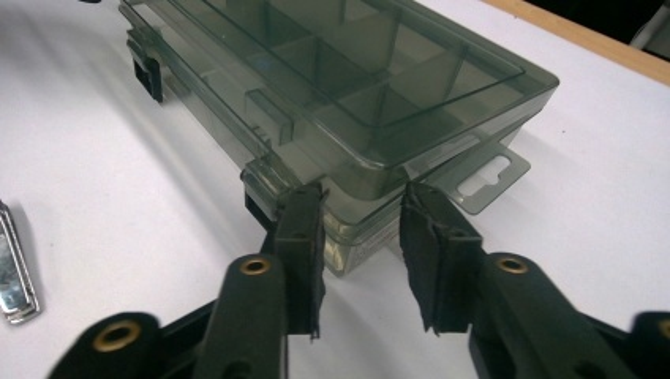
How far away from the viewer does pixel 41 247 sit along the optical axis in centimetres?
13.6

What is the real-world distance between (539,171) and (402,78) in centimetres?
9.6

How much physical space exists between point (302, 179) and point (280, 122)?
0.80 inches

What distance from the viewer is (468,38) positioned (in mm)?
182

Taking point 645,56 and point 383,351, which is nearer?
point 383,351

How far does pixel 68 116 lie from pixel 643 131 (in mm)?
343

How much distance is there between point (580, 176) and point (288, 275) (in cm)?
18.7

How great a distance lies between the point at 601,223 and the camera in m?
0.17

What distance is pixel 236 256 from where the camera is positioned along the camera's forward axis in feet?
0.46

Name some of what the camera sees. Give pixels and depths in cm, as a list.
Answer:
- box (356, 71): 16.5 cm
- clipper (16, 267): 12.9 cm

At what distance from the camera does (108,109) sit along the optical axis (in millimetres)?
188

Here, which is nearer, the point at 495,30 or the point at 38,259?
the point at 38,259

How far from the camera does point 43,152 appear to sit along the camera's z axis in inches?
6.54

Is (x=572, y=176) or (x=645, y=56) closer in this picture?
(x=572, y=176)

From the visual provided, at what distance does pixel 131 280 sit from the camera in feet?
0.43

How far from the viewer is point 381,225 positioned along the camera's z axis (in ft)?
0.37

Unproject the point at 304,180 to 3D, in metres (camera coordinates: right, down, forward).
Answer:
(-0.009, -0.003, 0.106)

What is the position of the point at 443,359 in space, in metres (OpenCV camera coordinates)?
(0.040, 0.061, 0.123)
